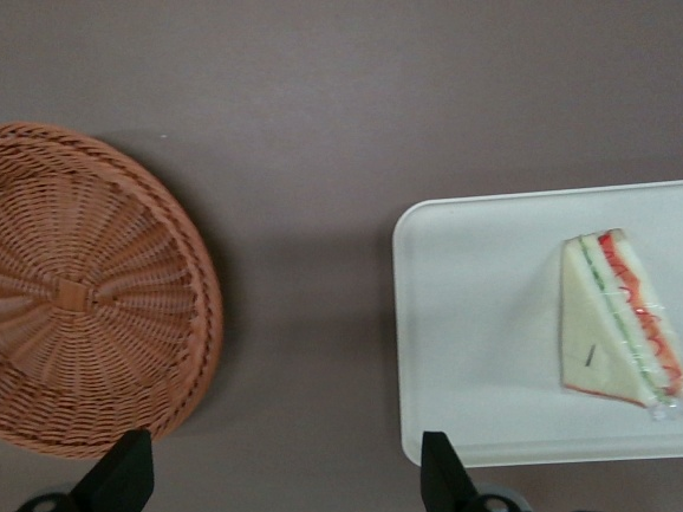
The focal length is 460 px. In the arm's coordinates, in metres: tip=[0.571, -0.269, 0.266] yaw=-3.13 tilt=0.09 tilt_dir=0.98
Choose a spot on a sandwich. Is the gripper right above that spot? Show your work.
Sandwich: pixel (619, 317)
Going straight down, the gripper lands at: (324, 277)
Error right in the image ≈ 0.229 m
Error up in the image ≈ -0.016 m
Image right, in the arm's axes = (cos(yaw), sin(yaw)) = (cos(-3.13), sin(-3.13)) = (-1.000, -0.012)
Image up, in the arm's axes = (-sin(yaw), cos(yaw)) = (0.012, -1.000)
Move = error right × image right + error up × image up = 0.229 × (-1.000, -0.012) + (-0.016) × (0.012, -1.000) = (-0.229, 0.013) m
Goal = tip + move = (0.571, -0.269) + (-0.229, 0.013) = (0.342, -0.256) m
Distance to move = √((-0.229)² + 0.013²) = 0.229 m
Lined up (within 0.02 m)? 0.229 ≥ 0.02, so no
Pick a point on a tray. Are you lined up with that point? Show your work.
Tray: pixel (463, 356)
Going straight down, the gripper lands at: (324, 277)
Error right in the image ≈ 0.130 m
Error up in the image ≈ -0.076 m
Image right, in the arm's axes = (cos(yaw), sin(yaw)) = (cos(-3.13), sin(-3.13)) = (-1.000, -0.012)
Image up, in the arm's axes = (-sin(yaw), cos(yaw)) = (0.012, -1.000)
Move = error right × image right + error up × image up = 0.130 × (-1.000, -0.012) + (-0.076) × (0.012, -1.000) = (-0.131, 0.074) m
Goal = tip + move = (0.571, -0.269) + (-0.131, 0.074) = (0.440, -0.195) m
Distance to move = √((-0.131)² + 0.074²) = 0.150 m
Lined up (within 0.02 m)? 0.150 ≥ 0.02, so no
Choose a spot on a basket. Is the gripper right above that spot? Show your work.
Basket: pixel (63, 302)
Going straight down, the gripper lands at: (324, 277)
Error right in the image ≈ -0.242 m
Error up in the image ≈ -0.021 m
Image right, in the arm's axes = (cos(yaw), sin(yaw)) = (cos(-3.13), sin(-3.13)) = (-1.000, -0.012)
Image up, in the arm's axes = (-sin(yaw), cos(yaw)) = (0.012, -1.000)
Move = error right × image right + error up × image up = -0.242 × (-1.000, -0.012) + (-0.021) × (0.012, -1.000) = (0.242, 0.024) m
Goal = tip + move = (0.571, -0.269) + (0.242, 0.024) = (0.813, -0.245) m
Distance to move = √(0.242² + 0.024²) = 0.243 m
Lined up (within 0.02 m)? 0.243 ≥ 0.02, so no
